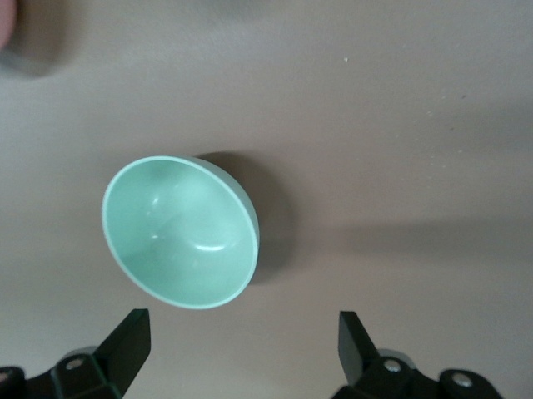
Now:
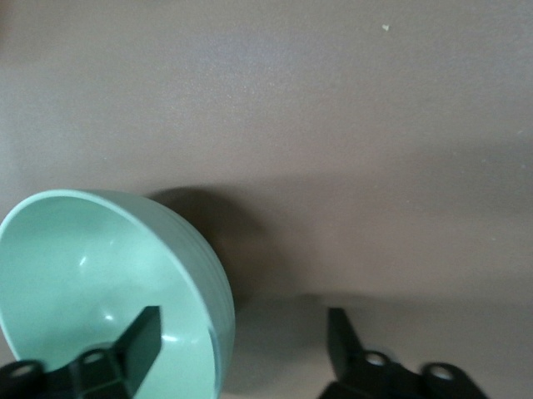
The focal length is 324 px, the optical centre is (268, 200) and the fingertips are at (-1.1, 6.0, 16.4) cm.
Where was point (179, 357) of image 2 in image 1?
[223, 256]
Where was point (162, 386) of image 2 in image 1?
[210, 276]
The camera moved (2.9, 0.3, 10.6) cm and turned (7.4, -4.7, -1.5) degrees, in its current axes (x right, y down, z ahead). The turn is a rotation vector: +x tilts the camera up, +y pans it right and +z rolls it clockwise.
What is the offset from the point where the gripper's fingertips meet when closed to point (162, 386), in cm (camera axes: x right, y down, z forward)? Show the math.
Same point in image 1: (210, 276)
Lens distortion: small
Corrected for the turn = (210, 276) rotated by (-7.4, 4.7, 1.5) degrees = (233, 319)
Shift in x = 233 − 162 = 71 px
Pixels from centre = 233 − 268 = -35 px
Depth = (focal length × move right − pixels from centre × move ahead) ÷ shift = (324 × 2.9 − (-35) × 10.6) ÷ 71 = (939.6 − (-371)) ÷ 71 = 1310.6 ÷ 71 = 18.5 cm
Right of the camera ≈ -6.1 cm
Down from the camera ≈ 10.8 cm
Offset = (right, down, depth) − fingertips = (-6.1, 10.8, 18.5) − (-1.1, 6.0, 16.4) = (-5.0, 4.8, 2.1) cm
Between the fingers? no
